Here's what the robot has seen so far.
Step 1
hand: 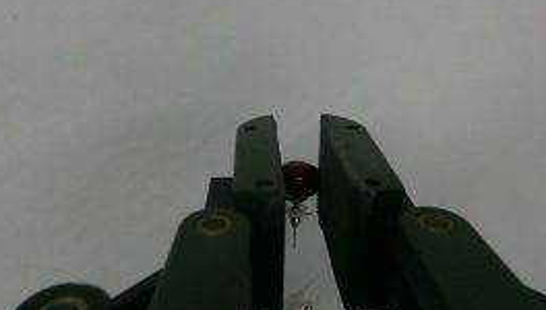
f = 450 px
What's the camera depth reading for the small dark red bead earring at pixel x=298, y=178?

Estimated at 3.9 inches.

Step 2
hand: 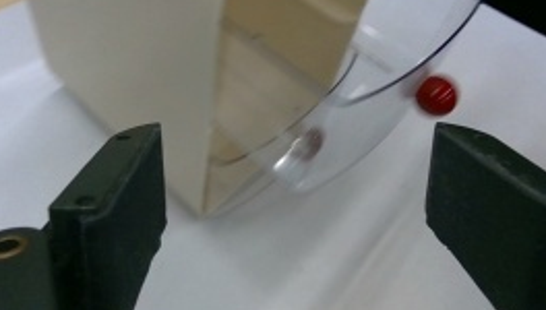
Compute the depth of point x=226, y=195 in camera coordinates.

Close to 10.7 inches.

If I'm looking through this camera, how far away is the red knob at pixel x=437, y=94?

It's roughly 7.1 inches from the lens.

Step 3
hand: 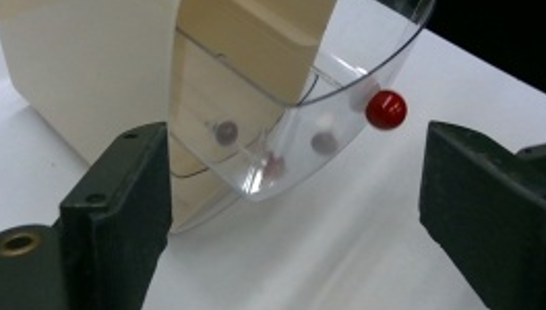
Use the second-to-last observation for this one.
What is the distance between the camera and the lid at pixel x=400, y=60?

The depth is 9.5 inches.

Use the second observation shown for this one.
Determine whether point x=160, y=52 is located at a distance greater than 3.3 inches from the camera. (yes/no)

Yes.

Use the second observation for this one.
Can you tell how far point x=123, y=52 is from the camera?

Roughly 8.2 inches from the viewpoint.

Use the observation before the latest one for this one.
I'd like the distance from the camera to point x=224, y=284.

I'd say 10.7 inches.

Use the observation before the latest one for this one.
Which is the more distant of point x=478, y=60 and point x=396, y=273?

My answer is point x=478, y=60.

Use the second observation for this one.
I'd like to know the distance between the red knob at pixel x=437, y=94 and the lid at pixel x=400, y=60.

It's about 2.6 inches.

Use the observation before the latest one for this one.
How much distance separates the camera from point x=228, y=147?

Point x=228, y=147 sits about 8.7 inches away.

